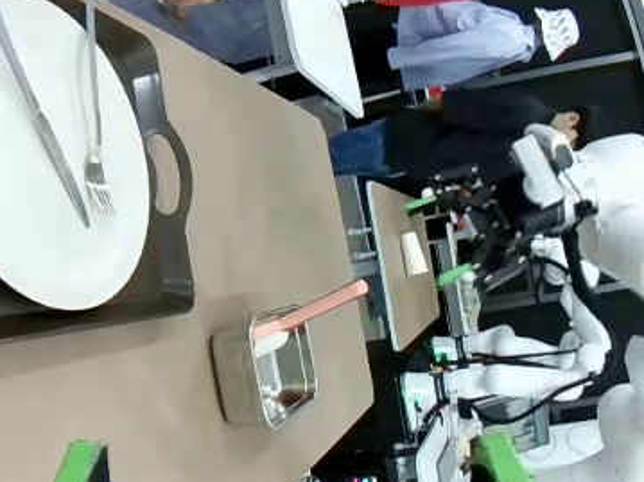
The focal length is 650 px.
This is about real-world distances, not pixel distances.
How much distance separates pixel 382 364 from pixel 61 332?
5.644ft

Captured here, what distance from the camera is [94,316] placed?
509 mm

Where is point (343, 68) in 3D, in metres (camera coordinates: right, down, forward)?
(0.059, -0.453, 1.676)

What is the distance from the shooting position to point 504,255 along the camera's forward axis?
731 mm

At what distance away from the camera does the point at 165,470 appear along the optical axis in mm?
566

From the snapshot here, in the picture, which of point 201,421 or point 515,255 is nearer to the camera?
point 201,421

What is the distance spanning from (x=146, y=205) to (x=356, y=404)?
71.0 cm

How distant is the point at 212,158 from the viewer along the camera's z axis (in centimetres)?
79.1

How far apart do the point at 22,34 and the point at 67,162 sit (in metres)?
0.111

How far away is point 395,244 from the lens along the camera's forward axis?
2.382 meters

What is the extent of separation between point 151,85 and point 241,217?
0.245 m

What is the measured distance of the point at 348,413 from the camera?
1.116m

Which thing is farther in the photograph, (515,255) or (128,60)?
(515,255)

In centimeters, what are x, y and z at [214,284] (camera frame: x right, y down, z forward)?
(-12.2, 4.9, 73.5)

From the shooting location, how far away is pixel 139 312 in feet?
1.817

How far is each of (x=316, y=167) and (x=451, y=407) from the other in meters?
1.574

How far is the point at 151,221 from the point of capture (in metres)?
0.629

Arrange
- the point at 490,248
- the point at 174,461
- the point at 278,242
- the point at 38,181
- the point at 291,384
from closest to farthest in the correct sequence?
the point at 38,181 < the point at 174,461 < the point at 490,248 < the point at 291,384 < the point at 278,242

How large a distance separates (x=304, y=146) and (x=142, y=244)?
648 millimetres

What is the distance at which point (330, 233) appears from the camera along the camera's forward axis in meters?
1.221

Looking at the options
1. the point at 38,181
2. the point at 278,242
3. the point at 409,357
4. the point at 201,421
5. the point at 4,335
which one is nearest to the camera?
the point at 4,335

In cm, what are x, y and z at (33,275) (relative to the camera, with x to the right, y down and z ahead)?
(-20.4, 2.3, 43.1)

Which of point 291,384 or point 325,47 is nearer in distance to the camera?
point 291,384
